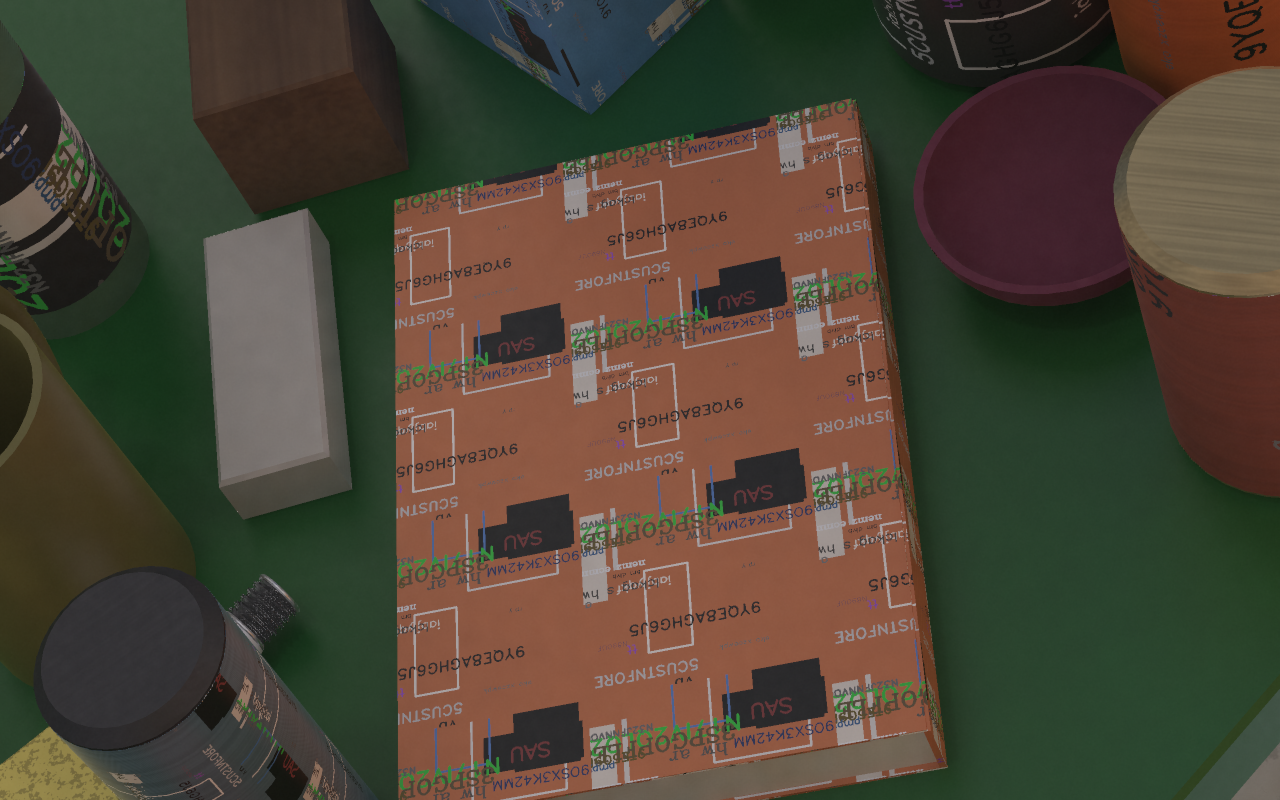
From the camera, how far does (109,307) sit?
1017 mm

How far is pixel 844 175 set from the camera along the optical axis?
36.78 inches

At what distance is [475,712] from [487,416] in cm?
10.1

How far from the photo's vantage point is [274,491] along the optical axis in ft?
3.105

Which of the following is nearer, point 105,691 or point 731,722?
point 105,691

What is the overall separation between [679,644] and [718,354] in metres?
0.098

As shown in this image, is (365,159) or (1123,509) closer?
(1123,509)

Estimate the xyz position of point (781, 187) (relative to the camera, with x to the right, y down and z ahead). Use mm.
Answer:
(44, -66, 939)

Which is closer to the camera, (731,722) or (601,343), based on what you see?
(731,722)

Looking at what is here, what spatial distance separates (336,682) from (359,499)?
6.4 centimetres

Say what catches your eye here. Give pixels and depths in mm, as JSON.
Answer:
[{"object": "bowl", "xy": [1033, 184], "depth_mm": 938}, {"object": "book", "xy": [658, 478], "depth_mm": 893}]

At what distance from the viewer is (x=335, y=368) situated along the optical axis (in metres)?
0.972

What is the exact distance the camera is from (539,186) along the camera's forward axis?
0.966m

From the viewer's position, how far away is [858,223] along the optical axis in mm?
923

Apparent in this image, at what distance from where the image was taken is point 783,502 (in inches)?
34.49

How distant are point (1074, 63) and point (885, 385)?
14.4cm

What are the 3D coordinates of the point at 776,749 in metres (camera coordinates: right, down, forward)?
(0.038, 0.096, 0.833)

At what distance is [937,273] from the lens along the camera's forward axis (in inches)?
36.80
